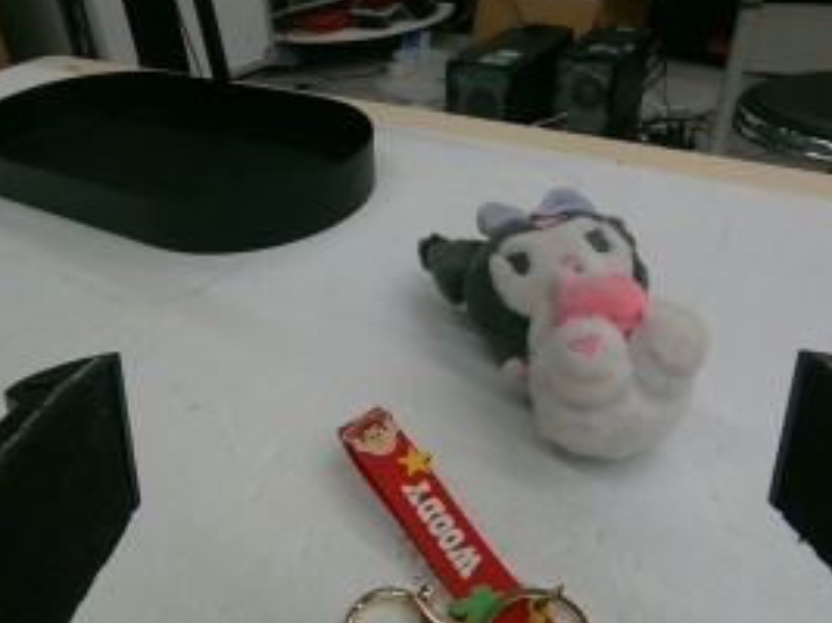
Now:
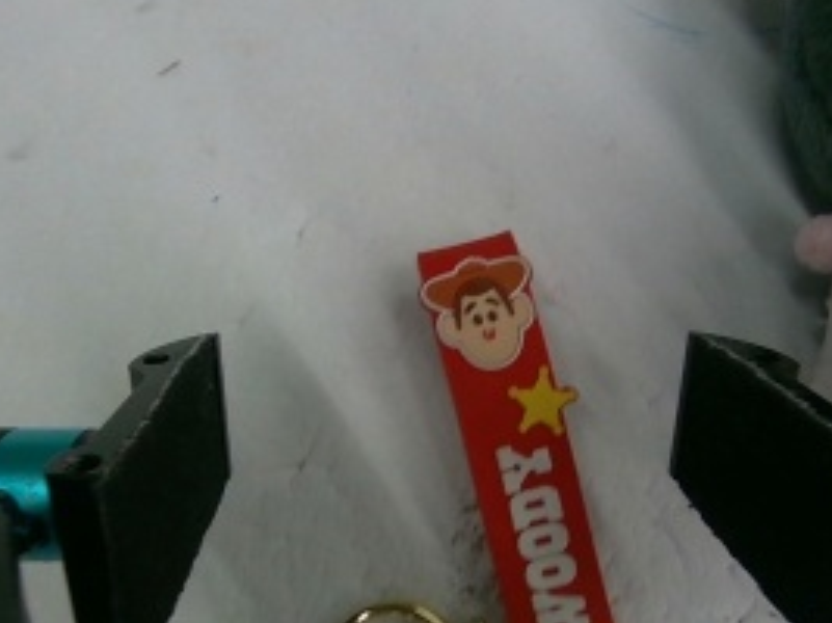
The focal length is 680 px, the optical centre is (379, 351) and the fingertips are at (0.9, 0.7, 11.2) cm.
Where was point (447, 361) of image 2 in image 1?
[363, 458]
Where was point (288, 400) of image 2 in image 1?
[290, 521]
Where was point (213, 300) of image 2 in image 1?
[237, 491]
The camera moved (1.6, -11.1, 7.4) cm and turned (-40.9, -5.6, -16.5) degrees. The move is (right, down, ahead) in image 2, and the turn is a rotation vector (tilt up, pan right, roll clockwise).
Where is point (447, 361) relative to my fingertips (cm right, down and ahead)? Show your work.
Same point in image 1: (363, 458)
Lens distortion: small
Without the rotation = (363, 458) rotated by (40.9, 5.6, 16.5) degrees = (480, -66)
Shift in y = -66 - 361 = -427 px
Pixels from centre = -66 - 351 = -417 px
Depth = (focal length * move down - pixels from centre * move ahead) / shift = (680 * (-11.1) - (-417) * 7.4) / (-427) = (-7548 - (-3085.8)) / (-427) = -4462.2 / (-427) = 10.5 cm
Right of the camera = (x - centre x) * depth / focal length = (447 - 379) * 10.5 / 680 = 1.1 cm
Down from the camera = (y - centre y) * depth / focal length = (361 - 351) * 10.5 / 680 = 0.2 cm
From the fingertips = (right, down, depth) - fingertips = (1.1, 0.2, 10.5) - (0.9, 0.7, 11.2) = (0.2, -0.5, -0.7) cm
Between the fingers? yes
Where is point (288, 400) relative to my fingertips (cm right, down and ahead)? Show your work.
Same point in image 1: (290, 521)
Lens distortion: small
Without the rotation = (290, 521) rotated by (40.9, 5.6, 16.5) degrees = (382, -12)
Shift in y = -12 - 400 = -412 px
Pixels from centre = -12 - 351 = -363 px
Depth = (focal length * move down - pixels from centre * move ahead) / shift = (680 * (-11.1) - (-363) * 7.4) / (-412) = (-7548 - (-2686.2)) / (-412) = -4861.8 / (-412) = 11.8 cm
Right of the camera = (x - centre x) * depth / focal length = (288 - 379) * 11.8 / 680 = -1.6 cm
Down from the camera = (y - centre y) * depth / focal length = (400 - 351) * 11.8 / 680 = 0.9 cm
From the fingertips = (right, down, depth) - fingertips = (-1.6, 0.9, 11.8) - (0.9, 0.7, 11.2) = (-2.5, 0.2, 0.6) cm
Between the fingers? maybe
